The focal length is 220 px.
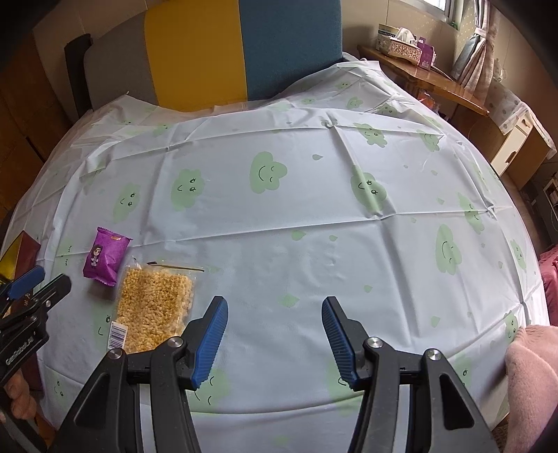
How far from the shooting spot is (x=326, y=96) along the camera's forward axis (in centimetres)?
52.8

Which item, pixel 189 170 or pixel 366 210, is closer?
pixel 366 210

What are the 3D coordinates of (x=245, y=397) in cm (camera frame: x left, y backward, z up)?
(2.3, -13.8, -12.4)

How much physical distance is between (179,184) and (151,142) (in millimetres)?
137

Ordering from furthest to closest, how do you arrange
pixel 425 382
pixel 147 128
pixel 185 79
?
pixel 185 79
pixel 147 128
pixel 425 382

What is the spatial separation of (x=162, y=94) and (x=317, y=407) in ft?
3.299

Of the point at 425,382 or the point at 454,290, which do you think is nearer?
the point at 425,382

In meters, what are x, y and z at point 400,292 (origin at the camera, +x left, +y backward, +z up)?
(-0.119, -0.174, -0.046)

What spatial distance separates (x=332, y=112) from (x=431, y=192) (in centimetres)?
20.7

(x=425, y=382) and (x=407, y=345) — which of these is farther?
(x=407, y=345)

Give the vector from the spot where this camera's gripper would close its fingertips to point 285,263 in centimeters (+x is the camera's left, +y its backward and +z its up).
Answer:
(-0.9, -6.4, 1.8)

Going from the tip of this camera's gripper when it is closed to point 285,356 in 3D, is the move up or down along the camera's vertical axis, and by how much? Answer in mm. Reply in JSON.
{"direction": "down", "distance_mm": 54}

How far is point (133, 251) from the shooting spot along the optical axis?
0.201 metres

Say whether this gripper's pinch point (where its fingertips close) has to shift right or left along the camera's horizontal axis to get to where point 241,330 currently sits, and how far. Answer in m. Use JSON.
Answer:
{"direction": "left", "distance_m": 0.028}

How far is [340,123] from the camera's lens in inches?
11.33

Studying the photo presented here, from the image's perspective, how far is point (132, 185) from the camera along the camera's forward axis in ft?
0.815

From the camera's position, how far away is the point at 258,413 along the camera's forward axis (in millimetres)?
131

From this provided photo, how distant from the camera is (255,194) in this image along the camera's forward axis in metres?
0.231

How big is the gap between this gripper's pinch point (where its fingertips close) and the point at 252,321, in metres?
0.053

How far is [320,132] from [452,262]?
250 mm

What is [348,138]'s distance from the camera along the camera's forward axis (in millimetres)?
272

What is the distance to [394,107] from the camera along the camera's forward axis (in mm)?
363

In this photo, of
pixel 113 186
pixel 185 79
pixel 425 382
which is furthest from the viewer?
pixel 185 79

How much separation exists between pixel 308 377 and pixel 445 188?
30.4 centimetres

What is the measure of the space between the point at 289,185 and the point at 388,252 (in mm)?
129

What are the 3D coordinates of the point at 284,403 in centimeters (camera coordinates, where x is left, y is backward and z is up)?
(-0.8, -13.5, -12.7)

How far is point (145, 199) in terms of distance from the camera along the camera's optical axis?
0.236 meters
